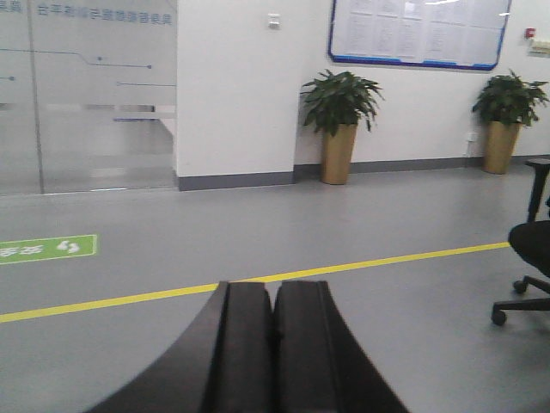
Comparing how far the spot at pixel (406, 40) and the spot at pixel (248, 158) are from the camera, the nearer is the spot at pixel (248, 158).
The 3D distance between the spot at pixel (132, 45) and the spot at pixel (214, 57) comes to 0.55 m.
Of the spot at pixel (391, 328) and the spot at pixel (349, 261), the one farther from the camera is the spot at pixel (349, 261).
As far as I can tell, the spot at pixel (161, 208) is 2.82 m from the camera.
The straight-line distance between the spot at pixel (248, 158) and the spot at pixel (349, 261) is 1.40 m.
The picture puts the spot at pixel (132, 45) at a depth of 2.85 m.
